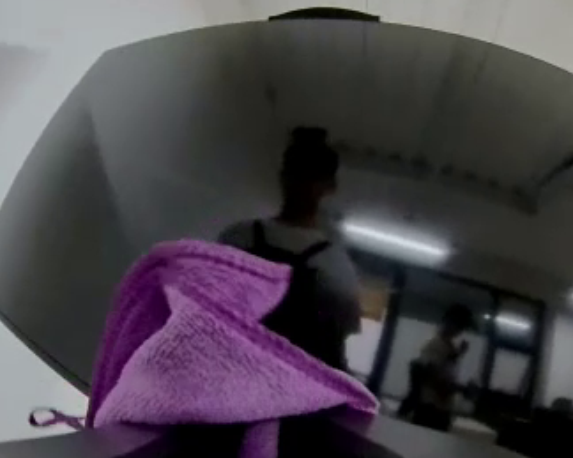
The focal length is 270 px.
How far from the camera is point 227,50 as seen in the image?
0.435 m

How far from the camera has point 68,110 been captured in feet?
1.553

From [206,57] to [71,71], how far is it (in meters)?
0.573

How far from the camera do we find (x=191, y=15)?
1084mm

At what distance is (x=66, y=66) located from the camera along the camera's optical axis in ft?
1.991

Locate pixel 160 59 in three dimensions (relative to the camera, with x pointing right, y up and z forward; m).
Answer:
(-0.250, 0.355, 0.472)

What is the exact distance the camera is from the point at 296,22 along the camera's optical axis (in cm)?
44.7

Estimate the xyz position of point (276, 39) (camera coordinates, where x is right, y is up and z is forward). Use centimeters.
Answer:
(-1.3, 33.9, 43.1)

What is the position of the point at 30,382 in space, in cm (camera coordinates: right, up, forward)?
(-81.4, -47.4, 54.8)

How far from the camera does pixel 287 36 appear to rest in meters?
0.433

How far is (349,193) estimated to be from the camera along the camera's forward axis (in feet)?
0.895

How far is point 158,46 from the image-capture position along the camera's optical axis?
1.659 feet

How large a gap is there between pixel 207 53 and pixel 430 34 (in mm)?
396

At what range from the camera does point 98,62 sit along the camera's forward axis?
559 mm
